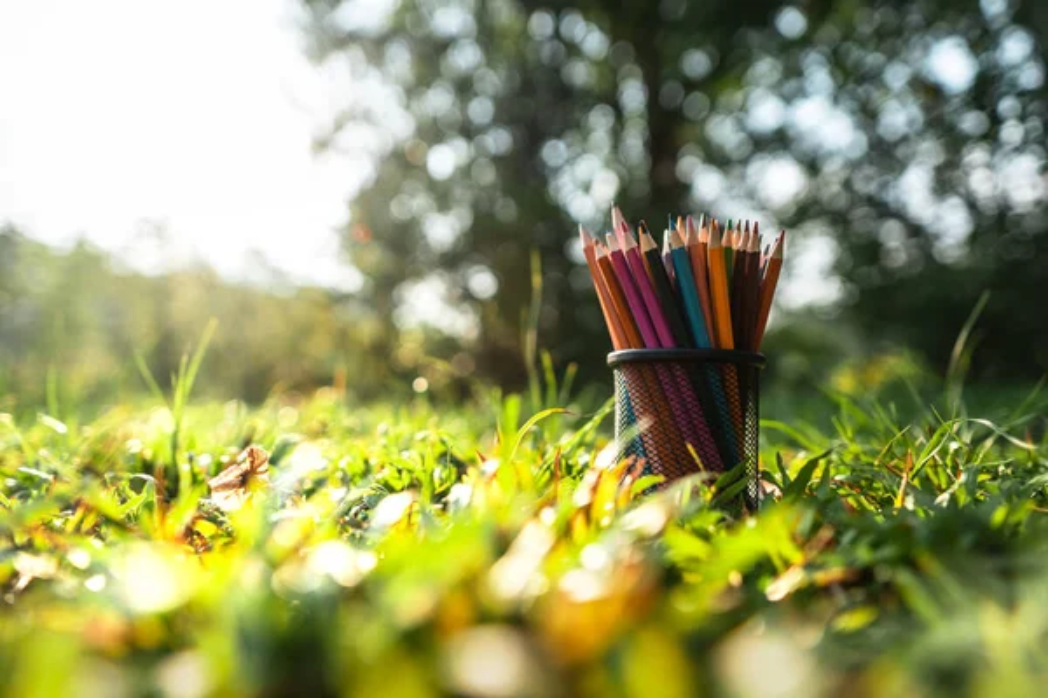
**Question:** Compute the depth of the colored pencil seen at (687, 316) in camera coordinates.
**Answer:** 56.1 cm

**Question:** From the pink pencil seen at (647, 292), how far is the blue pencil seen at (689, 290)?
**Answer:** 2.3 cm

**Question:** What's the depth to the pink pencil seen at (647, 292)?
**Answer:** 56.0 cm

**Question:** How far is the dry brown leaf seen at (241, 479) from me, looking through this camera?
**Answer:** 57.4 cm

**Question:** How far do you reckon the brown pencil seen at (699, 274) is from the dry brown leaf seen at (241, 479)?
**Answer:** 28.1 cm

